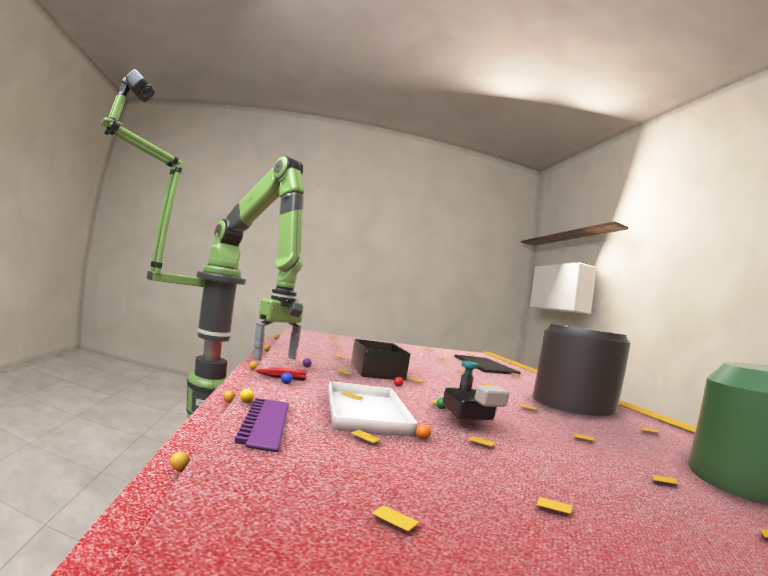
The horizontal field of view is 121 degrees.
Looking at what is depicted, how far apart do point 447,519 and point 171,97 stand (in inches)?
144.89

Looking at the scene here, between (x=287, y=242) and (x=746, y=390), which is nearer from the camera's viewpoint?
(x=746, y=390)

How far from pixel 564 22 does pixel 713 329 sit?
1770 mm

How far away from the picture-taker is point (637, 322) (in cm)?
195.8

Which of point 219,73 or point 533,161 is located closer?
point 219,73

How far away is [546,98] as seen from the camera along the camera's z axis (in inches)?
82.28

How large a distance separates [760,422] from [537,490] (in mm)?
372

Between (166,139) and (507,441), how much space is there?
136.89 inches

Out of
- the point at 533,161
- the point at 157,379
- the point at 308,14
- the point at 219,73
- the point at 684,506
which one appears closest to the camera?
the point at 684,506

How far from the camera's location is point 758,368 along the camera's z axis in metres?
0.368

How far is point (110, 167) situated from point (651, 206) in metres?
4.432

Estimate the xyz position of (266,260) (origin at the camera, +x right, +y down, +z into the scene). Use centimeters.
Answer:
(-97.6, -22.8, 291.9)

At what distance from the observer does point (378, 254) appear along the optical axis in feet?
10.129

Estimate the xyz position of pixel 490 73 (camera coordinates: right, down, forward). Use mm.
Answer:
(677, -1363, 1977)

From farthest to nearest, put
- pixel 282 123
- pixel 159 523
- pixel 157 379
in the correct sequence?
pixel 282 123 → pixel 157 379 → pixel 159 523

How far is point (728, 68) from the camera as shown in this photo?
42.49 inches

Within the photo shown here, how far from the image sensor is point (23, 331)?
1779 millimetres

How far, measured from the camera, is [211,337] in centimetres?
106.3

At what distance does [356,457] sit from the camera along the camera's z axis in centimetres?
46.5

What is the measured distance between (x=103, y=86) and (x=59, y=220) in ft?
4.046

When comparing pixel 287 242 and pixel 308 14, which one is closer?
pixel 287 242

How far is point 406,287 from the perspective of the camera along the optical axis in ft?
10.278

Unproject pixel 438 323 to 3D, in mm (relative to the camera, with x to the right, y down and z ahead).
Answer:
(481, 313, 3187)
